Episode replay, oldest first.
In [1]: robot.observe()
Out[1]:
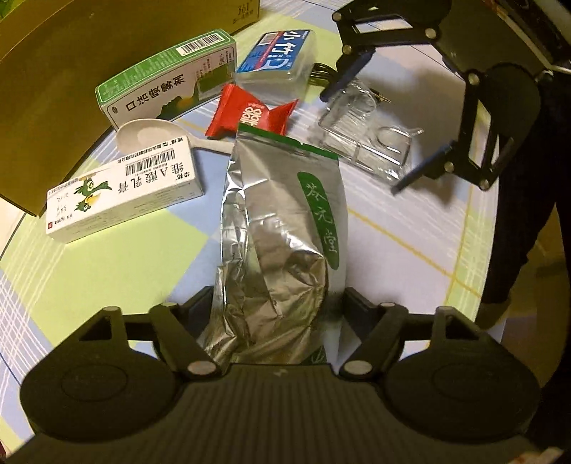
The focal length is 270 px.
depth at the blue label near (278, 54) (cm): 19.2
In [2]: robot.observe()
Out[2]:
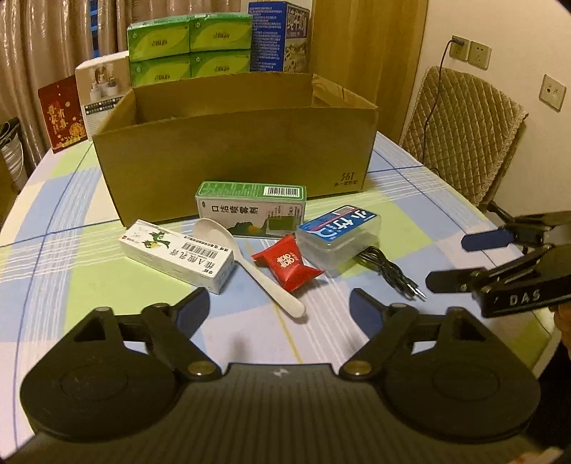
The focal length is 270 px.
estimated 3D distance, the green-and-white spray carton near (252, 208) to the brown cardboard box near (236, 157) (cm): 6.4
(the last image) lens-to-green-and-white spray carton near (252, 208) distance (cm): 29.2
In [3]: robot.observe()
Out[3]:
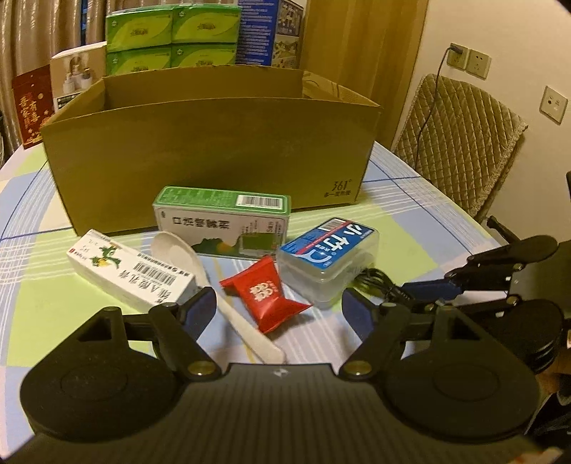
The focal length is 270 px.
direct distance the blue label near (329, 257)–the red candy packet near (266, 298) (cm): 5.9
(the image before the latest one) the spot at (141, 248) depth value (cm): 25.8
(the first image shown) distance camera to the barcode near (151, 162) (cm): 16.3
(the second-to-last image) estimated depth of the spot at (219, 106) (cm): 45.4
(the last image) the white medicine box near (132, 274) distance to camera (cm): 18.8
